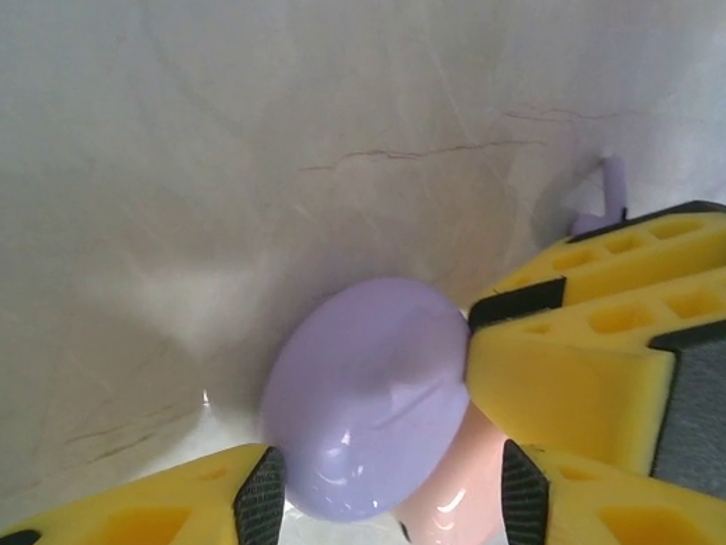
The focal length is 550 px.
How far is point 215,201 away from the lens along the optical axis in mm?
86

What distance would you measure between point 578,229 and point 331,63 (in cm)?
9.8

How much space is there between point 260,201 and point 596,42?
0.335 feet

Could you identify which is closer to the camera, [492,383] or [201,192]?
[201,192]

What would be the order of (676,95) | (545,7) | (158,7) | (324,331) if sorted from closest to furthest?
(158,7) < (324,331) < (545,7) < (676,95)

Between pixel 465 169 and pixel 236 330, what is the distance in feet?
0.20

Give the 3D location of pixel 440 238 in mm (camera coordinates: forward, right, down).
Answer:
(124, 18, -8)

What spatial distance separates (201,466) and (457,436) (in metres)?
0.07

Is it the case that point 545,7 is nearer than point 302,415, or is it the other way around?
point 302,415

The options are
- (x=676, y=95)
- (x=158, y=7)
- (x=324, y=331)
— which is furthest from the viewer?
(x=676, y=95)

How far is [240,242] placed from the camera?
92 millimetres

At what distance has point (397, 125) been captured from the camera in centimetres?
10.4

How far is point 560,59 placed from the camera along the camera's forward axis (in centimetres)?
13.0

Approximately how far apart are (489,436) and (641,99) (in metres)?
0.11

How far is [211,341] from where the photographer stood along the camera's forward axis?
0.310 feet

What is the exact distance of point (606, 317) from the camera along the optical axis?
0.10m

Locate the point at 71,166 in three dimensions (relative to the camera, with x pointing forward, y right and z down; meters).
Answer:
(0.072, -0.037, -0.014)

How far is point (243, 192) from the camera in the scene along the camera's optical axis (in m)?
0.09

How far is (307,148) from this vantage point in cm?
9.3

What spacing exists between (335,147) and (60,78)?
0.04 metres

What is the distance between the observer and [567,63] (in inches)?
5.23

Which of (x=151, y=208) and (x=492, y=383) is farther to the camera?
(x=492, y=383)

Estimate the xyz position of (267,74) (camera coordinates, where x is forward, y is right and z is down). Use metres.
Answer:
(0.084, -0.015, -0.030)
